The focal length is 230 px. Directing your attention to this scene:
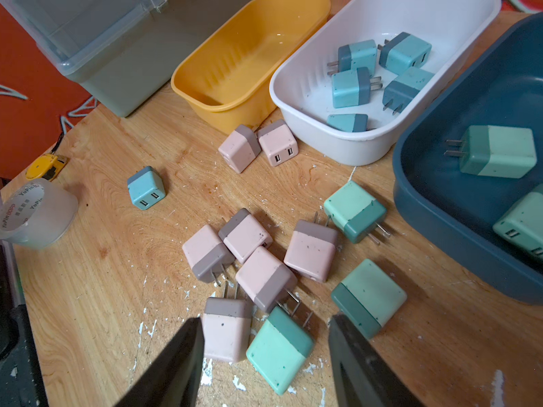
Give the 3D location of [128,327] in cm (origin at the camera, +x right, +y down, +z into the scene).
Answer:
(-16.1, 13.0, 25.5)

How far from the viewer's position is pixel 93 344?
258 mm

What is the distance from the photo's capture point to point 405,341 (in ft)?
0.627

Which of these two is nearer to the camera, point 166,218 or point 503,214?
point 503,214

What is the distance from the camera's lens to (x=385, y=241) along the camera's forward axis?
0.749ft

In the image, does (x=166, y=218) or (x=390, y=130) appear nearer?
(x=390, y=130)

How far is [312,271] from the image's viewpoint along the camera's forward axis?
0.207 meters

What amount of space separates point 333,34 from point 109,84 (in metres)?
0.382

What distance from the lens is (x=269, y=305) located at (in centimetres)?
20.2

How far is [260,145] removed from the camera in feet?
0.971

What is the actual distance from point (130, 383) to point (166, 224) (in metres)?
0.163

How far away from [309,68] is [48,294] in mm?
458

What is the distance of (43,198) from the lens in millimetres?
328

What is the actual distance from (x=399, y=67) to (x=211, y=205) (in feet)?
0.989

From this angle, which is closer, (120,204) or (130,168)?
(120,204)

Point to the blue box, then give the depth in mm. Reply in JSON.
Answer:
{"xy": [406, 197], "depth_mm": 185}

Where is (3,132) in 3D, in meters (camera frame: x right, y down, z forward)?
(-0.577, -0.142, 0.472)

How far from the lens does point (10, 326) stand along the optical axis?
0.291 m
